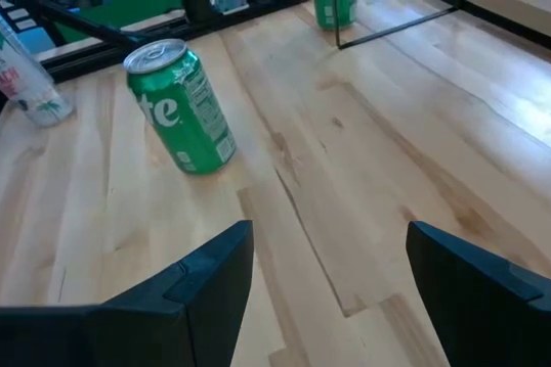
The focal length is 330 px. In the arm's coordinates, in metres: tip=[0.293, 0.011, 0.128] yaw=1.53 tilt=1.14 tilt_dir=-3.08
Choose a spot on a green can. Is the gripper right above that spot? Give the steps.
Green can: at (169, 85)
Going straight down, the gripper lands at: (371, 364)
Offset right in the image: about -0.130 m
Offset up in the image: about 0.180 m
Image right, in the arm's axes = (cos(yaw), sin(yaw)) = (cos(1.53), sin(1.53)) = (0.041, 0.999)
Image up, in the arm's axes = (-sin(yaw), cos(yaw)) = (-0.999, 0.041)
Move = offset right * image right + offset up * image up = -0.130 * (0.041, 0.999) + 0.180 * (-0.999, 0.041) = (-0.185, -0.122) m
Goal = tip + move = (0.293, 0.011) + (-0.185, -0.122) = (0.108, -0.111) m
Distance to move = sqrt((-0.185)^2 + (-0.122)^2) = 0.222 m
Lined up (within 0.02 m)? 0.222 >= 0.02, so no
